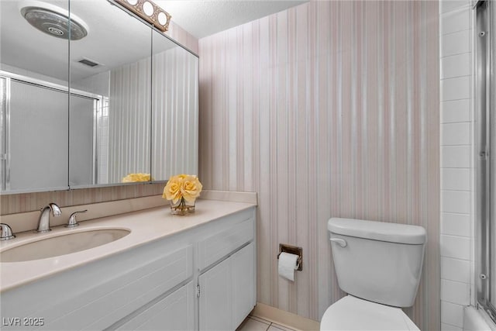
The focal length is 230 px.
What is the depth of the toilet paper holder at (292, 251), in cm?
157.6
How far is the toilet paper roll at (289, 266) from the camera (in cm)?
151.6
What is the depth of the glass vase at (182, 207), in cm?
135.8
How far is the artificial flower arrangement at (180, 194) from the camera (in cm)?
134.4
